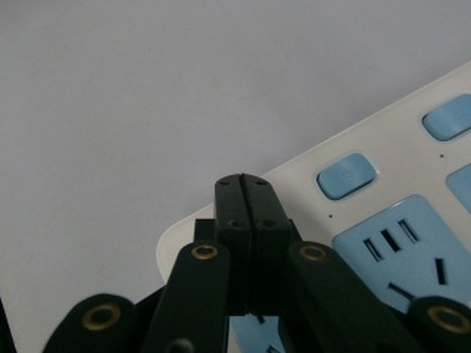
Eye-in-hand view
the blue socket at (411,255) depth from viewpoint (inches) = 3.9
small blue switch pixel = (346,175)
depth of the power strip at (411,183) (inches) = 4.1
